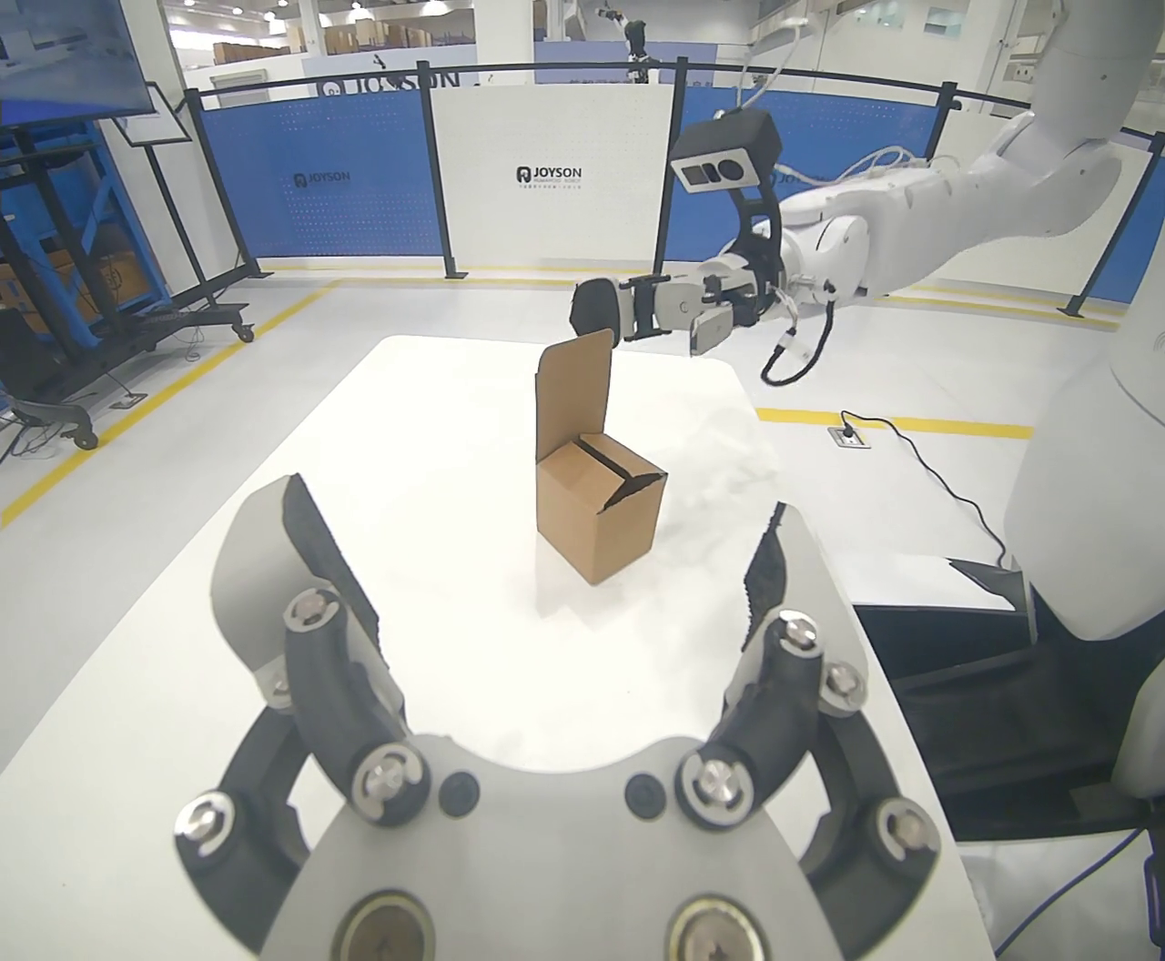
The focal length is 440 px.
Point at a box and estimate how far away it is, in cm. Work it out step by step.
Pixel: (601, 495)
Endpoints: (600, 331), (602, 580)
Apparent size = sqrt((602 - 600)**2 + (580 - 331)**2) = 249 px
True size ~ 20.0 cm
Distance = focal length * true size / apparent size = 440 * 20.0 / 249 = 35.3 cm
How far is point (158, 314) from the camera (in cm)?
210.6
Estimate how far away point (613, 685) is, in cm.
30.7
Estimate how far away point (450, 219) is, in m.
2.873
